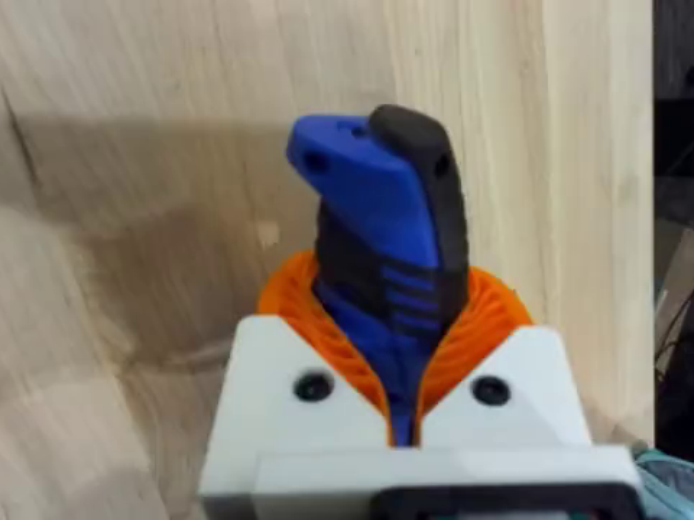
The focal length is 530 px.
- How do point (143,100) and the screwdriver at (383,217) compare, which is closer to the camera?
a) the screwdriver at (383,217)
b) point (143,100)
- a)
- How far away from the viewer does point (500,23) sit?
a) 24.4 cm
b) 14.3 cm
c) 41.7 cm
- a)
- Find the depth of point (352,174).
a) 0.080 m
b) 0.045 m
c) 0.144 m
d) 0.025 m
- c)
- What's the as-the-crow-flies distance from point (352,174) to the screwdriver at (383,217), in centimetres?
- 1.6 cm
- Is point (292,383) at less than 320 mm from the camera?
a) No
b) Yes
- b)
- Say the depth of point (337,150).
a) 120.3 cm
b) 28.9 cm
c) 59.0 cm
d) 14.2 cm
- d)
